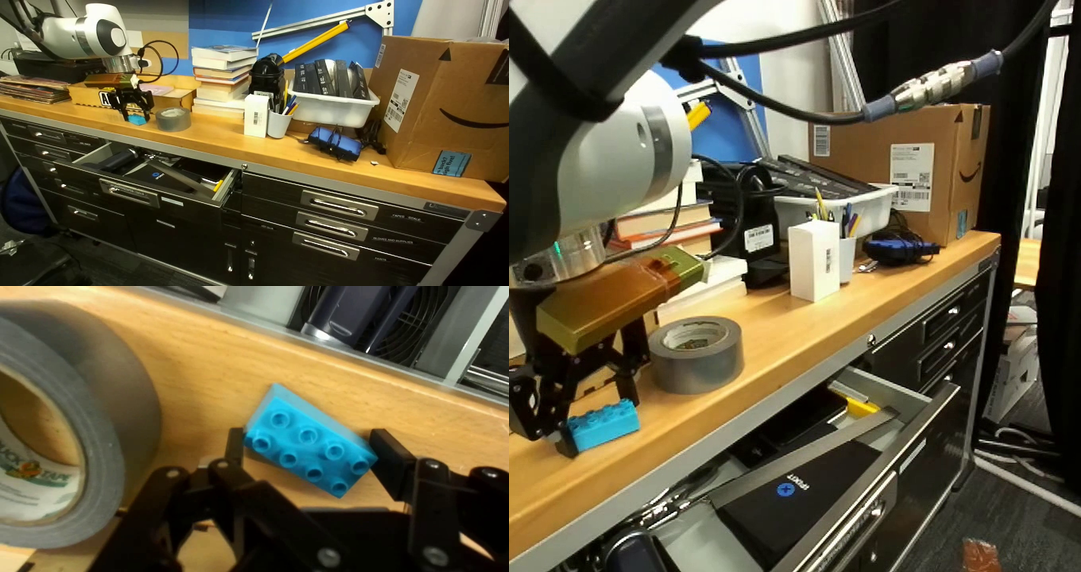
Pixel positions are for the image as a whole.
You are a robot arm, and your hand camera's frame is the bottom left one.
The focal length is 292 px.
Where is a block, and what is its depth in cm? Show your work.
Location: (306, 445)
Edges: (291, 472), (328, 415)
Size in the image = √((328 - 291)² + (472 - 415)²) = 68 px
Actual size ≈ 3.6 cm
Distance = focal length · actual size / size in the image = 292 · 3.6 / 68 = 15.5 cm
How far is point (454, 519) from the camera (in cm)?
8.2
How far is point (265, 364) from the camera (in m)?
0.151
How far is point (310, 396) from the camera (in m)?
0.157
